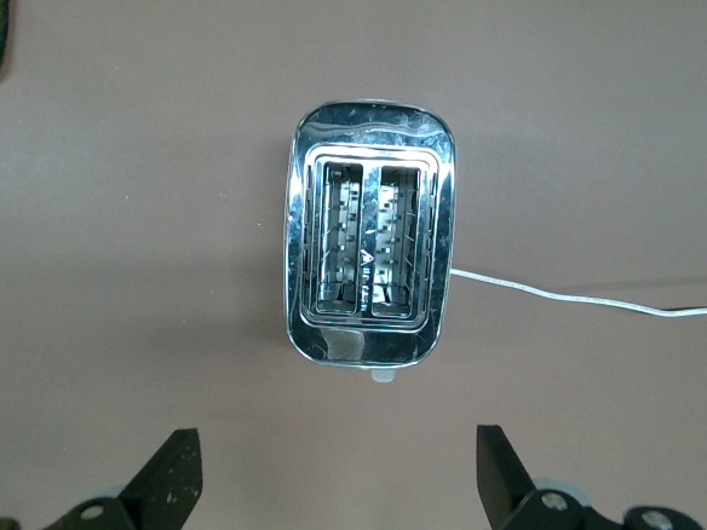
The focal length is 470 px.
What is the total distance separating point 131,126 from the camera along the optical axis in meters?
0.60

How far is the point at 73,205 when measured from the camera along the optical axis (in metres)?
0.61

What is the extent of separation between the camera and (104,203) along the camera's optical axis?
0.61 meters

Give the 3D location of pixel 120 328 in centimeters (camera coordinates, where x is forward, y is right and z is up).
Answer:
(63.3, -31.1, -8.5)

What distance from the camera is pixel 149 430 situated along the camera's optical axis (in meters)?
0.65

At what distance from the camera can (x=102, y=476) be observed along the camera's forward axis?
66.4 cm

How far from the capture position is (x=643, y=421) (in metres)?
0.64

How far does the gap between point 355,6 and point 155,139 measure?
11.80 inches

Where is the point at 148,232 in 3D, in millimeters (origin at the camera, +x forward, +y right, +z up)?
(614, -266, 42)

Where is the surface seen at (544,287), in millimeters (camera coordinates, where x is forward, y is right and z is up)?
(616, 255, -30)

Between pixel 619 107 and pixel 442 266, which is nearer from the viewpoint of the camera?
pixel 442 266

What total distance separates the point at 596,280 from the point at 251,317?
463 millimetres

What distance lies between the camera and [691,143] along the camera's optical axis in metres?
0.59

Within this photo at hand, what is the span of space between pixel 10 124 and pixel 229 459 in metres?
0.52

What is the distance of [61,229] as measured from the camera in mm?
614

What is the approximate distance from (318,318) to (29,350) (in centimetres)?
45.2

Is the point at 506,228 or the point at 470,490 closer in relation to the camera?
the point at 506,228

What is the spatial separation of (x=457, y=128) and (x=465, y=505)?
1.717ft

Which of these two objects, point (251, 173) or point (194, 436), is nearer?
point (194, 436)

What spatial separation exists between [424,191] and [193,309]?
0.37 metres

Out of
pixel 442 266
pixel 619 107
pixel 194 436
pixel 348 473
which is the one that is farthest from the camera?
pixel 348 473

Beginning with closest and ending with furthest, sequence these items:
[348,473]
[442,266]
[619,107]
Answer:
[442,266] < [619,107] < [348,473]

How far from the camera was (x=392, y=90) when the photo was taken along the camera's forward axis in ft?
1.92
